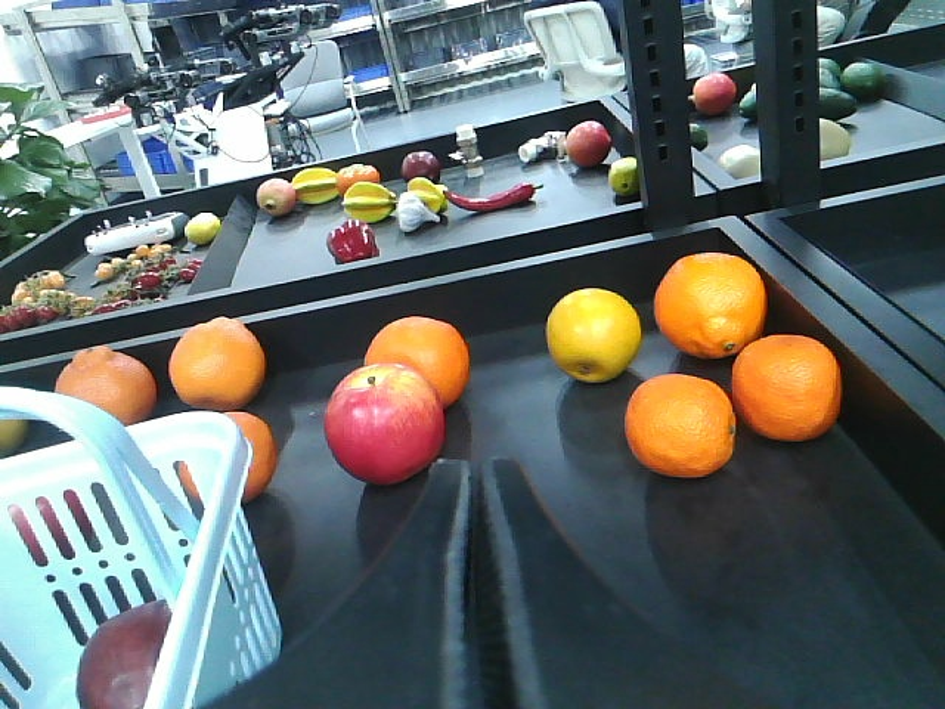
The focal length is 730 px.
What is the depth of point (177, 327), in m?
0.94
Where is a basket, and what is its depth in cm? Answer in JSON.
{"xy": [104, 538], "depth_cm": 45.8}
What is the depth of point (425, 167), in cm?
140.7
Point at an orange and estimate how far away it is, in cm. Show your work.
Pixel: (786, 375)
Edge pixels: (787, 334), (787, 440)
Size in pixels = 440 - 334 = 106 px
Real size ≈ 7.6 cm
Distance = focal length * real size / size in pixels = 730 * 7.6 / 106 = 52.3 cm
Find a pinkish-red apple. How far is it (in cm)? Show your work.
Pixel: (386, 420)
Edge pixels: (357, 368), (410, 475)
Size in pixels = sqrt((410 - 357)^2 + (475 - 368)^2) = 119 px
Real size ≈ 9.8 cm
Distance = focal length * real size / size in pixels = 730 * 9.8 / 119 = 60.1 cm
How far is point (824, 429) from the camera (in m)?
0.52
